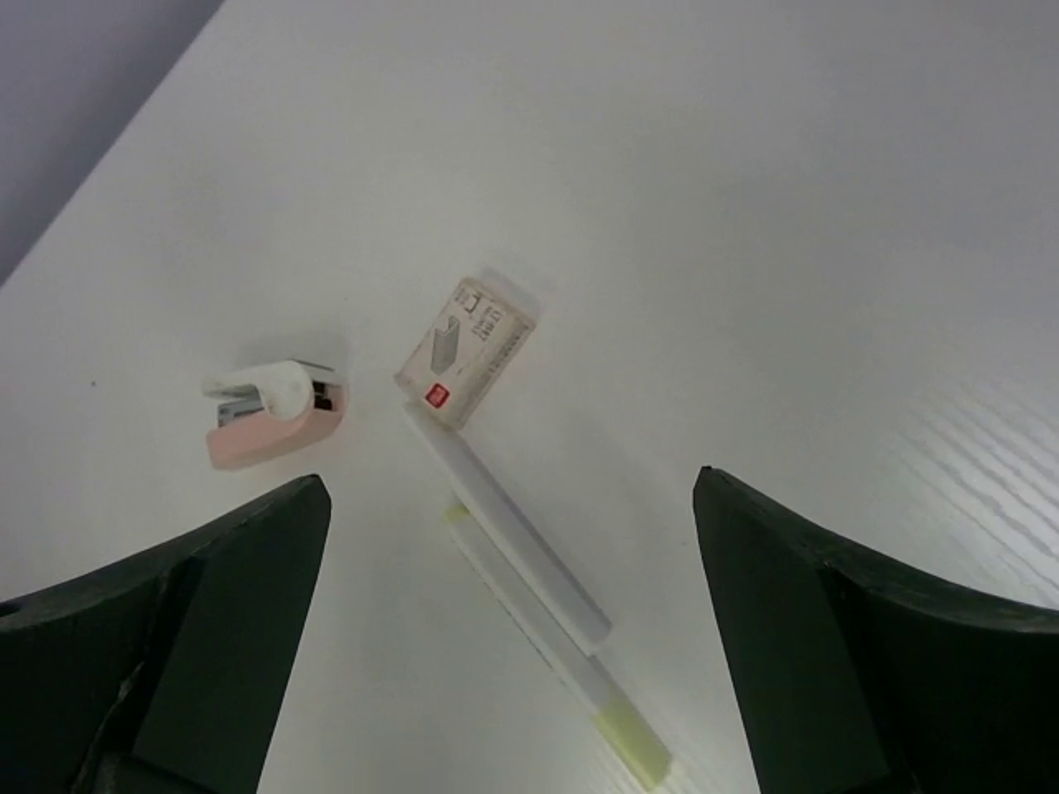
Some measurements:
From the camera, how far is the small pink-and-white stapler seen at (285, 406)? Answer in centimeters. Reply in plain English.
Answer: The small pink-and-white stapler seen at (285, 406) is at a depth of 27.5 cm.
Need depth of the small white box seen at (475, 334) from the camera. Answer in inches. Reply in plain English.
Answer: The small white box seen at (475, 334) is at a depth of 10.0 in.
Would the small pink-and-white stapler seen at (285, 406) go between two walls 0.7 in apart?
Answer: No.
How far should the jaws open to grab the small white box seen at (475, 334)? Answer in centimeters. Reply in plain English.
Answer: The width of the small white box seen at (475, 334) is 3.2 cm.
